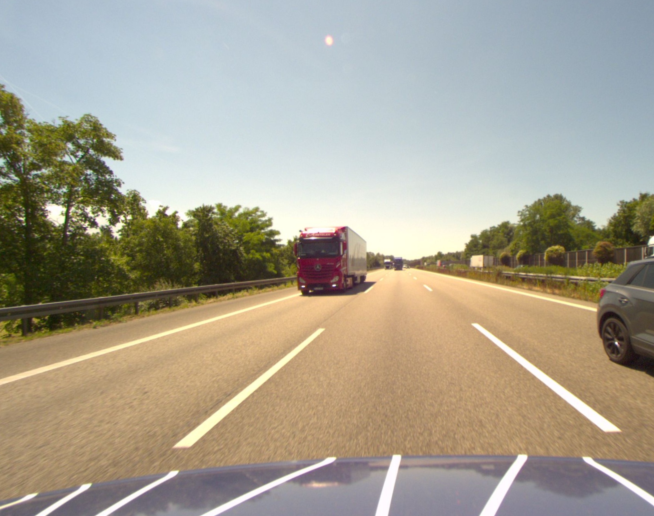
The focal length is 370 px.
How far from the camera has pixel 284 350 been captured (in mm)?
7601

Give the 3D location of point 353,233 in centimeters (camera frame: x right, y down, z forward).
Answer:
(206, -163, 2586)

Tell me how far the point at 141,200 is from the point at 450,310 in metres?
14.7

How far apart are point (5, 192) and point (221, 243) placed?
16387 millimetres

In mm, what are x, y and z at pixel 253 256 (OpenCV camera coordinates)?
(-5970, -55, 34176)

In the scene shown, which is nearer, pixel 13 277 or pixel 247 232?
pixel 13 277

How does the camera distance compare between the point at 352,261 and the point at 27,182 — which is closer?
the point at 27,182

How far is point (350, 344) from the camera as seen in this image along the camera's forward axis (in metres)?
7.90

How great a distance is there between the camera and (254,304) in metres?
17.6

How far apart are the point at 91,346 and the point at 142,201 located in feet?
34.5

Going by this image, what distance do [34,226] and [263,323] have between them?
995 cm

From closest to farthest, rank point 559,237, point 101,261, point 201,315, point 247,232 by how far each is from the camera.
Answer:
1. point 201,315
2. point 101,261
3. point 247,232
4. point 559,237

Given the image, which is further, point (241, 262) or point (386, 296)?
point (241, 262)

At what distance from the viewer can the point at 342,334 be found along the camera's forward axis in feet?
29.4

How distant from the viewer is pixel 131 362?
25.1 ft

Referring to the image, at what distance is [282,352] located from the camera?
754cm

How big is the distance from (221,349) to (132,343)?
2.61m

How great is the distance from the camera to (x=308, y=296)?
21086mm

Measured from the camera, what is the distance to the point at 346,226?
23292 mm

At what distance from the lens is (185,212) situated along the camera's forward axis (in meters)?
39.5

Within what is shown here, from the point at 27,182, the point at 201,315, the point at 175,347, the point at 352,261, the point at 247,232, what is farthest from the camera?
the point at 247,232

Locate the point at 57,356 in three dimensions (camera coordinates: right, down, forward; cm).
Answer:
(-535, 205, 875)

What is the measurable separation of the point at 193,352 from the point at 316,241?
1343 centimetres
